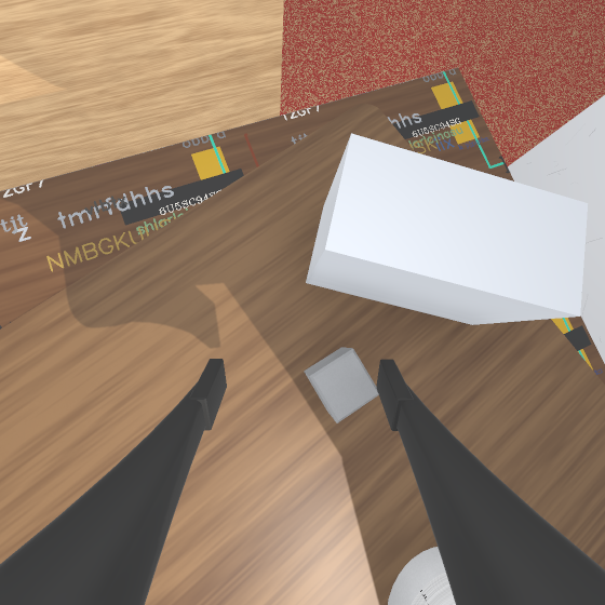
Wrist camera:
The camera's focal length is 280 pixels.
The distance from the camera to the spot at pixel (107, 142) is 54 centimeters.
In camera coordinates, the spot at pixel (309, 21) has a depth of 128 centimeters.
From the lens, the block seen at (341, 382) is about 13 centimeters away.
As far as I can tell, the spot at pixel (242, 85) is 53 centimeters from the camera.
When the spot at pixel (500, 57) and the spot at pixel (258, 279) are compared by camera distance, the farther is the spot at pixel (500, 57).
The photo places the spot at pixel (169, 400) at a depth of 14 centimeters.
